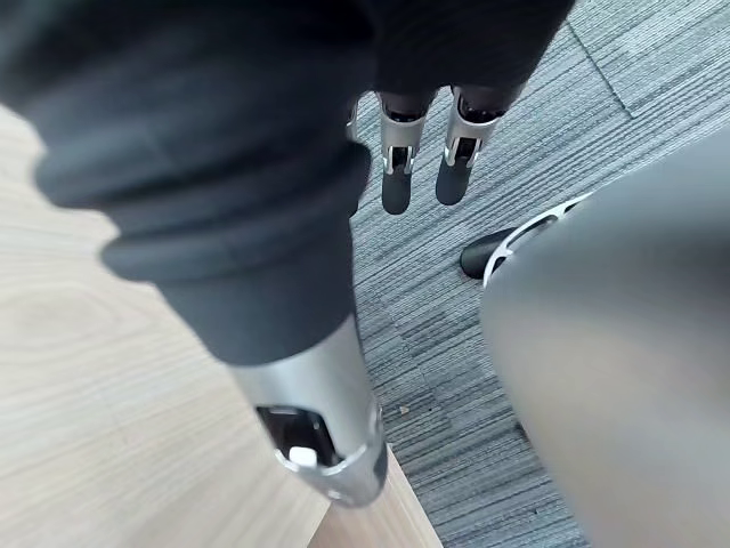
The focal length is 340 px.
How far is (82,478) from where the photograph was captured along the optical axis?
20.1 cm

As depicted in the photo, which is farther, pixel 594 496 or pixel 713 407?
pixel 594 496

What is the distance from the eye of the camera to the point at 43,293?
0.233 meters

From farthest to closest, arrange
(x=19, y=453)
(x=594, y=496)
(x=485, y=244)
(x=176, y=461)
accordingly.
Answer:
(x=485, y=244) → (x=176, y=461) → (x=19, y=453) → (x=594, y=496)

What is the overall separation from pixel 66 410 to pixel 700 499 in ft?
0.974

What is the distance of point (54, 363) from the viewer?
21.9 centimetres

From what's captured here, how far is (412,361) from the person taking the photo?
0.602 metres

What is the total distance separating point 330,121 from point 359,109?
0.625m

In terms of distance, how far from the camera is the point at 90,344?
24.4 cm

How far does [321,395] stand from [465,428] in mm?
598

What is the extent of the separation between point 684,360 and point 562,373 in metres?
0.041

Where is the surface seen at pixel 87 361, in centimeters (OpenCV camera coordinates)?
(-18.0, 5.1, 23.6)

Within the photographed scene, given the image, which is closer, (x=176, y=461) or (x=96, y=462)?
(x=96, y=462)

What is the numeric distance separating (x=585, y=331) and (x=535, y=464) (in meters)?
0.534

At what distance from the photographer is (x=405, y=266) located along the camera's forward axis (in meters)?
0.600

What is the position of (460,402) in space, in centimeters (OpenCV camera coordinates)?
(18.1, 19.5, 58.3)

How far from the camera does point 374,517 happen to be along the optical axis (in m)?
0.563

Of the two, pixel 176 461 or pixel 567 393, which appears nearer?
pixel 567 393

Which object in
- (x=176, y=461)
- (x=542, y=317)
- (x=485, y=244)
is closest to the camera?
(x=542, y=317)

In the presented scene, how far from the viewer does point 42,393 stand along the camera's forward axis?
207mm

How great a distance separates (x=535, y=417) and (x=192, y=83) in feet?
0.567

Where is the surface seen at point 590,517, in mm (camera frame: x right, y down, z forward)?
(88, 85, 126)

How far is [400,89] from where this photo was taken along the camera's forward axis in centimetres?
8.1
